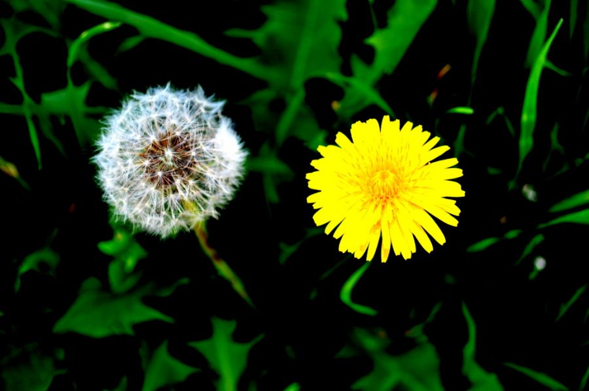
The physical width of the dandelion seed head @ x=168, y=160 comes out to 41 millimetres.
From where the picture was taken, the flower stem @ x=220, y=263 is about 181 millimetres away.
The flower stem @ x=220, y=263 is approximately 4 millimetres in width.
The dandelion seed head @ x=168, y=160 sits 154 millimetres from the camera.
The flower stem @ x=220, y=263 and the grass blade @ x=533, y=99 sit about 106 millimetres from each other.
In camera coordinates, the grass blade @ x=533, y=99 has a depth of 163 millimetres.
